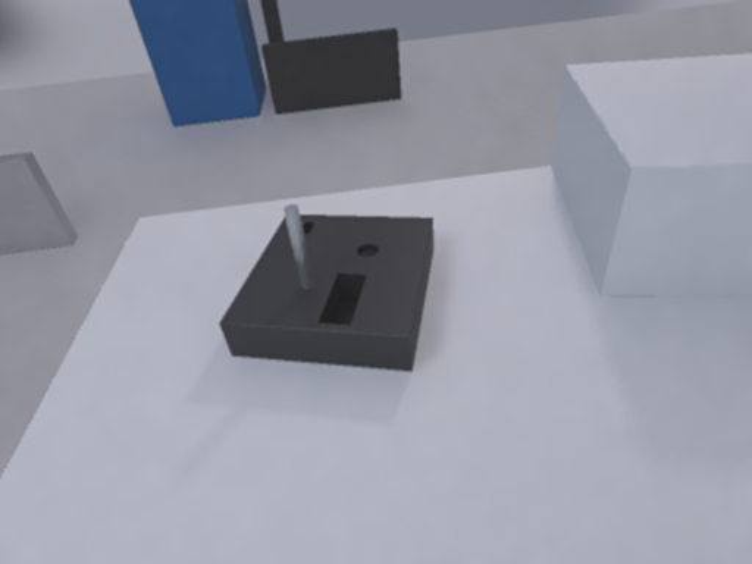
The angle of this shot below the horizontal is 39°.
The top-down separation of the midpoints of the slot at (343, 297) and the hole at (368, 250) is 49 mm.
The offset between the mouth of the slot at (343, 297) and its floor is 23 mm.
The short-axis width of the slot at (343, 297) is 19 mm.
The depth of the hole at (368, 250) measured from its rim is 5 mm.
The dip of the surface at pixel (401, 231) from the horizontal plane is 0°.
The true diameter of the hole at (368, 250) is 15 mm.
